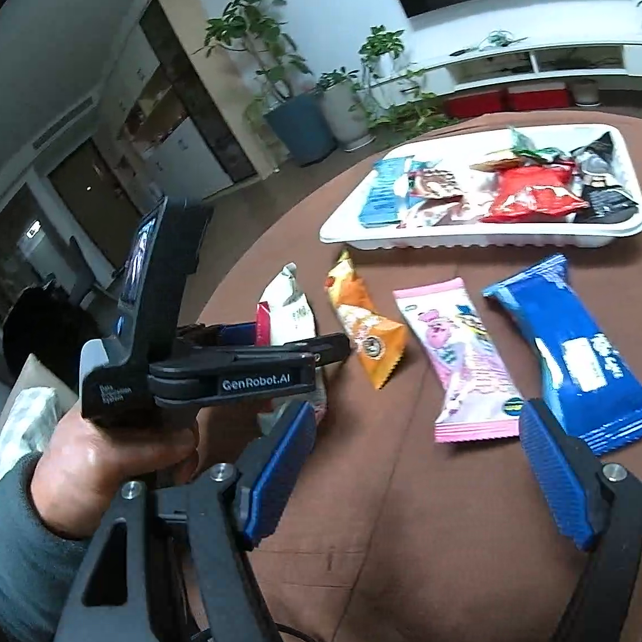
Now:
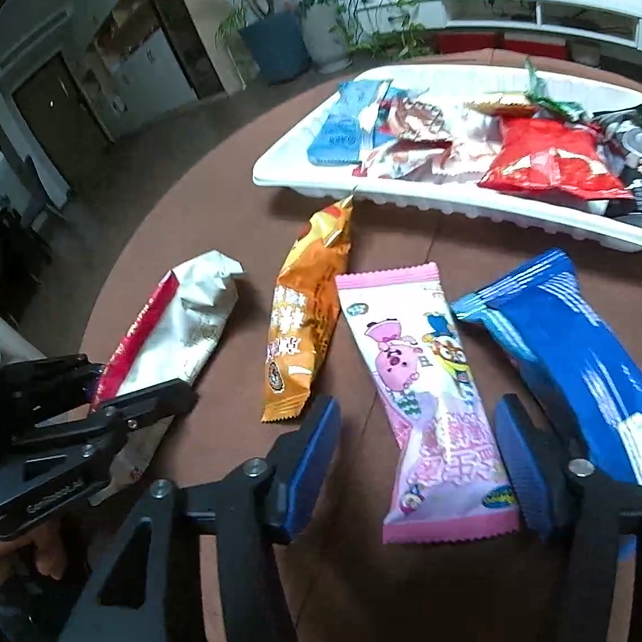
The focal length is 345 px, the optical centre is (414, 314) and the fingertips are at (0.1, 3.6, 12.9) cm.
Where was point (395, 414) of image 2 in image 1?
[440, 363]
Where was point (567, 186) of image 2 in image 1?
[541, 209]
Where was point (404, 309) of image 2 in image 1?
[441, 303]
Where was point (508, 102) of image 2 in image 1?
[501, 158]
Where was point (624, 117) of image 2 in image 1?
[586, 149]
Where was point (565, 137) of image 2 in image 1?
[539, 176]
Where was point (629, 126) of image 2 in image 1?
[588, 155]
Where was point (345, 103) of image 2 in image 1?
[382, 178]
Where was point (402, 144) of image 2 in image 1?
[428, 202]
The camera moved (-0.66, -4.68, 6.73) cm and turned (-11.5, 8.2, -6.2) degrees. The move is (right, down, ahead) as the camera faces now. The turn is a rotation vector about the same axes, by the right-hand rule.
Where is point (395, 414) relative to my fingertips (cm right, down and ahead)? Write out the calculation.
In image 1: (440, 363)
Lens distortion: small
Corrected for the turn = (440, 363) rotated by (11.5, -8.2, 6.2) degrees = (389, 293)
Parallax in y = 293 − 414 = -121 px
Pixels from centre = 293 − 314 = -21 px
Depth = (focal length × move down − pixels from centre × move ahead) / parallax = (345 × (-4.68) − (-21) × 6.73) / (-121) = (-1614.6 − (-141.33)) / (-121) = -1473.27 / (-121) = 12.2 cm
Right of the camera = (x − centre x) × depth / focal length = (395 − 414) × 12.2 / 345 = -0.7 cm
Down from the camera = (y − centre y) × depth / focal length = (414 − 314) × 12.2 / 345 = 3.5 cm
From the fingertips = (right, down, depth) − fingertips = (-0.7, 3.5, 12.2) − (0.1, 3.6, 12.9) = (-0.8, -0.1, -0.7) cm
Between the fingers? yes
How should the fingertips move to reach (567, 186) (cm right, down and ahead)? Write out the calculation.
In image 1: (541, 209)
Lens distortion: noticeable, but triangulation still works here
Corrected for the turn = (541, 209) rotated by (11.5, -8.2, 6.2) degrees = (510, 147)
Parallax in x = 510 − 567 = -57 px
Pixels from centre = 510 − 414 = 96 px
Depth = (focal length × move right − pixels from centre × move ahead) / parallax = (345 × (-0.66) − 96 × 6.73) / (-57) = (-227.7 − 646.08) / (-57) = -873.78 / (-57) = 15.3 cm
Right of the camera ≈ 7.7 cm
Down from the camera ≈ -6.5 cm
From the fingertips = (right, down, depth) − fingertips = (7.7, -6.5, 15.3) − (0.1, 3.6, 12.9) = (7.6, -10.1, 2.4) cm
Between the fingers? no
